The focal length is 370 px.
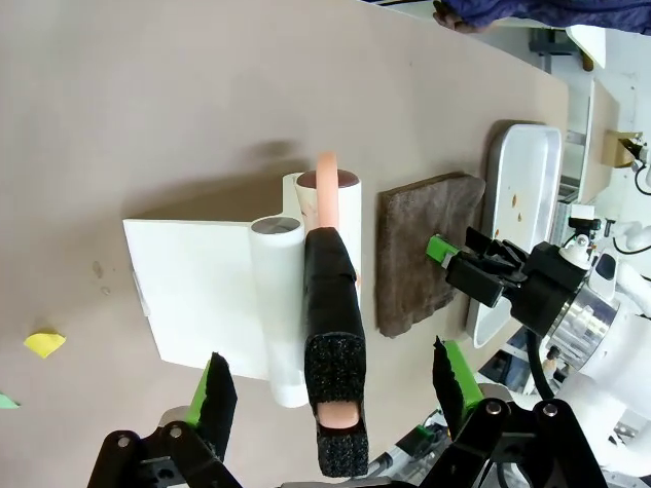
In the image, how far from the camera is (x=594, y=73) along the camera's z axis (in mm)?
2703

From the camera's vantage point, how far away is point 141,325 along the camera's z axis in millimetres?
220

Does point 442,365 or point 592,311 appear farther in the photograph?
point 592,311

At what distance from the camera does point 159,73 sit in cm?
18.4

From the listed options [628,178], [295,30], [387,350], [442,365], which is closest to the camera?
[442,365]

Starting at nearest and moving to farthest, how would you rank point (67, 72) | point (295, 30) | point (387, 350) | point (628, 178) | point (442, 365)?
1. point (442, 365)
2. point (67, 72)
3. point (295, 30)
4. point (387, 350)
5. point (628, 178)

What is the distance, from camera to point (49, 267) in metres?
0.17

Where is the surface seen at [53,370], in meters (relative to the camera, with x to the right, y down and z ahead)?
(-0.173, 0.077, 0.182)

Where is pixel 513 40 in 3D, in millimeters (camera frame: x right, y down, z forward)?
(1492, -1660, 2415)

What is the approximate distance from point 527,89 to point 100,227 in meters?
0.60

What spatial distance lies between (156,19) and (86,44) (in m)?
0.04

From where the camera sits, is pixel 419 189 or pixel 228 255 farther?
pixel 419 189

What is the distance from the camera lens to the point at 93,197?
0.590 feet

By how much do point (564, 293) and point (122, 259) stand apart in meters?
0.35

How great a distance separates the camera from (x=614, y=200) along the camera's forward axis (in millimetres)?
2627

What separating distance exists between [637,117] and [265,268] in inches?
156.32

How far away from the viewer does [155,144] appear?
0.645 ft

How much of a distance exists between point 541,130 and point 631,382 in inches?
17.97

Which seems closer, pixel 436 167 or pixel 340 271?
pixel 340 271

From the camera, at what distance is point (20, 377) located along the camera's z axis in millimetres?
166

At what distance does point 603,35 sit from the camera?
912mm

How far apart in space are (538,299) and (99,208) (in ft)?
1.18

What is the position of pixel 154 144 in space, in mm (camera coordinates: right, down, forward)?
(-99, -59, 196)
